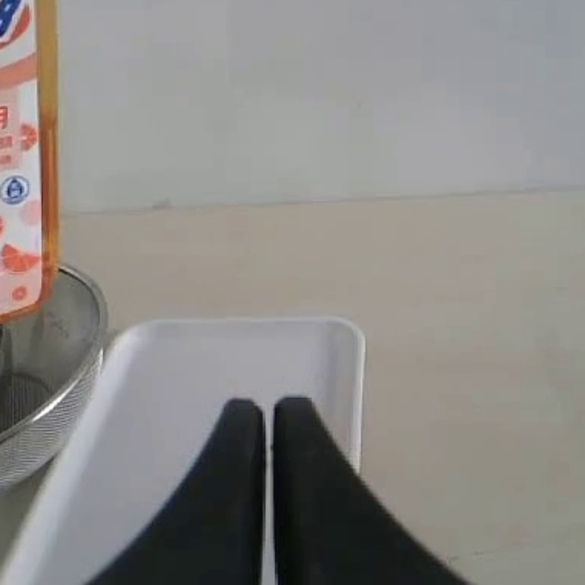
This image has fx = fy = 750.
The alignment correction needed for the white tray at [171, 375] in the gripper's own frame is 7 cm left and 21 cm down.
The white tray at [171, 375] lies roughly 45 cm from the fingertips.
